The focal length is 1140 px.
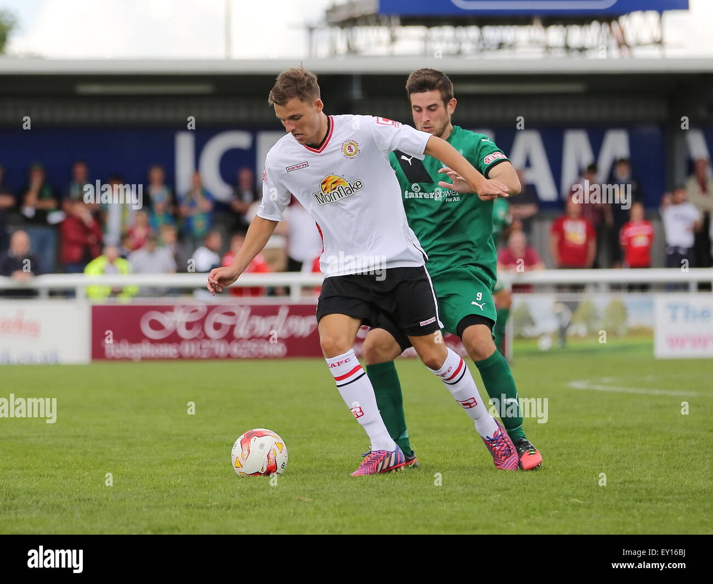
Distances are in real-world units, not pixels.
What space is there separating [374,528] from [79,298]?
11418 millimetres

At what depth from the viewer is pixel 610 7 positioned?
2006cm

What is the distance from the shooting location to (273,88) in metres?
5.77

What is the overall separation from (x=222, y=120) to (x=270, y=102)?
15154 mm

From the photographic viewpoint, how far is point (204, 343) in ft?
50.8

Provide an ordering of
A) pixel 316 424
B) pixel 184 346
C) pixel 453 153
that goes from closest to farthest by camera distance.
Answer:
pixel 453 153 → pixel 316 424 → pixel 184 346

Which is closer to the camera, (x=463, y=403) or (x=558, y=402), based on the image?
(x=463, y=403)

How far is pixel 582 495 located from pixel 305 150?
2286 mm

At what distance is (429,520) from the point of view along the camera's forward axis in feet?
15.7

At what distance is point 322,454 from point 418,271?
1531 millimetres

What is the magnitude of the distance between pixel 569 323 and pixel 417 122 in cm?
980

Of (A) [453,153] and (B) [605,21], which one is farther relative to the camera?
(B) [605,21]

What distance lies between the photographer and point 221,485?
5.89m

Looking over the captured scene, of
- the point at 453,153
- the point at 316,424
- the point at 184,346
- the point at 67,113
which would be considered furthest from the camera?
the point at 67,113

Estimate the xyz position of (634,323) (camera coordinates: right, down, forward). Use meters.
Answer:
(3.88, 0.44, 15.93)

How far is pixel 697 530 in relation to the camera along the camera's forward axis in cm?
454

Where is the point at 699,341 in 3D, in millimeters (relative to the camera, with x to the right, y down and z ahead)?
(4784, 697, 15914)

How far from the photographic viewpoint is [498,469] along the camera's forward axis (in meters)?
6.30

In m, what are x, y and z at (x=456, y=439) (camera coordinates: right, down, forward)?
(0.68, 1.01, 7.83)

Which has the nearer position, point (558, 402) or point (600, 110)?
point (558, 402)

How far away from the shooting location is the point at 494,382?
21.2ft

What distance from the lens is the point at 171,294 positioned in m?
16.1

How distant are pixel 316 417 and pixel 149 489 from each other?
3.55 m
